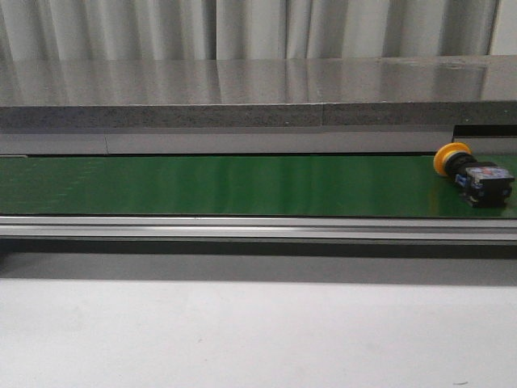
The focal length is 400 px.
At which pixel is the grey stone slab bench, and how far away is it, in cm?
(480, 88), 121.0 cm
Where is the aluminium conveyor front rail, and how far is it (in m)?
(132, 228), 0.369 m
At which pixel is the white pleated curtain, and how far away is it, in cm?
(31, 30), 125.8 cm
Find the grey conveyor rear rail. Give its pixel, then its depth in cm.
(463, 139), 67.1 cm
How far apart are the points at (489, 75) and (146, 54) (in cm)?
108.6
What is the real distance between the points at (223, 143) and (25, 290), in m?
0.401
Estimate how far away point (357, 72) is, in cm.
124.9
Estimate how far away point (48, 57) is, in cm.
132.8
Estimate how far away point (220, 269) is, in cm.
39.6
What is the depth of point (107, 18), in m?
1.208
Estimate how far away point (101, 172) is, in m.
0.452
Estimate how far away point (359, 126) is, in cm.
66.7
